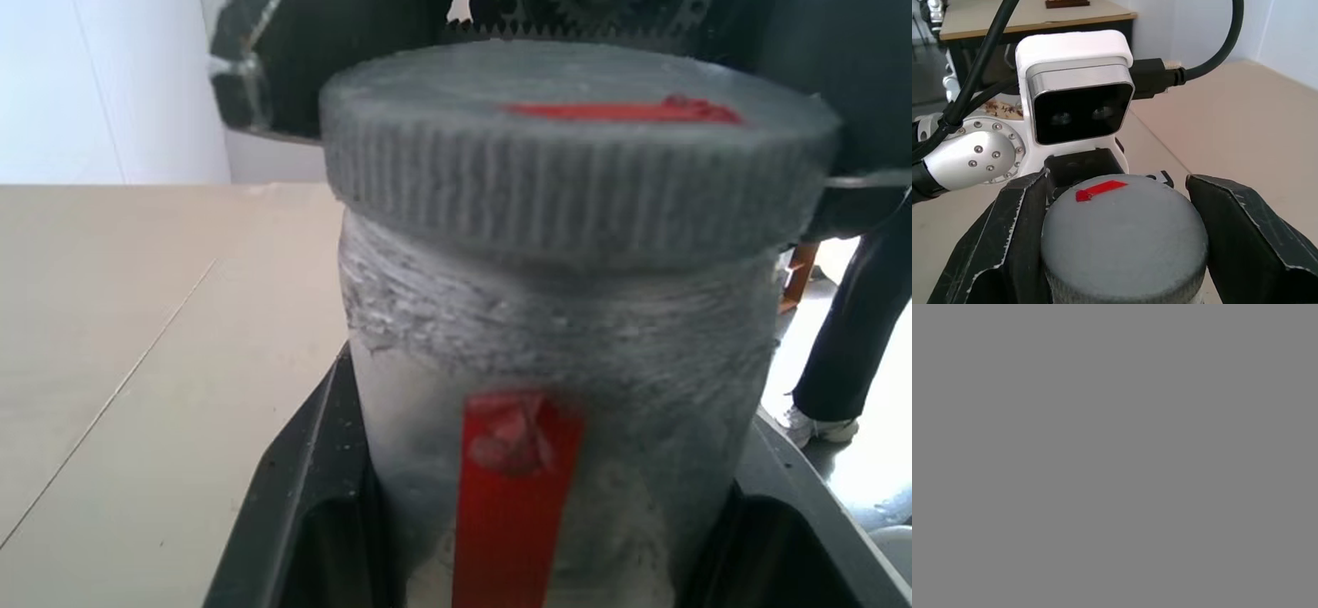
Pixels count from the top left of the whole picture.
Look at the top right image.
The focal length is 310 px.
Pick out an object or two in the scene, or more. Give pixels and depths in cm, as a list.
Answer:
- lid [1123,242]: 7.9 cm

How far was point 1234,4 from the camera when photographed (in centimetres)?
15.2

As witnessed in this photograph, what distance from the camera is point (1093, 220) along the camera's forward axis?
3.34 inches

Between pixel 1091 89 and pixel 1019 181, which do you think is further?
pixel 1091 89

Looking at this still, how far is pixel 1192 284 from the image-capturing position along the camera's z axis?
0.074 meters

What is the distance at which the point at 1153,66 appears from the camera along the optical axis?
147mm

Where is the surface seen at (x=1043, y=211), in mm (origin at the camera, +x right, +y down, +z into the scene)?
(-21, 18, 93)

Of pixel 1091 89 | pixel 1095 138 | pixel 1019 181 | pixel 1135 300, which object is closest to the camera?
pixel 1135 300

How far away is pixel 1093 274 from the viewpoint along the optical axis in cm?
7.2

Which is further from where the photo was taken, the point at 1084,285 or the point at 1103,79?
the point at 1103,79

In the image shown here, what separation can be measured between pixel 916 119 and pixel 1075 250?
0.195 meters

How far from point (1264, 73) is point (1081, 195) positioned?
2.587 ft

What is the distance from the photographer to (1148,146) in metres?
0.491

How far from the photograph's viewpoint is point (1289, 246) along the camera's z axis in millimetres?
63

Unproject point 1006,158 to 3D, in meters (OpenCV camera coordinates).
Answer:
(-0.074, 0.004, 0.212)

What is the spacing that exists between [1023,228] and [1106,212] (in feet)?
0.081

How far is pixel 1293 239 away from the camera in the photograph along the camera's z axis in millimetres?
64

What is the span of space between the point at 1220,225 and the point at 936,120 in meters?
0.199
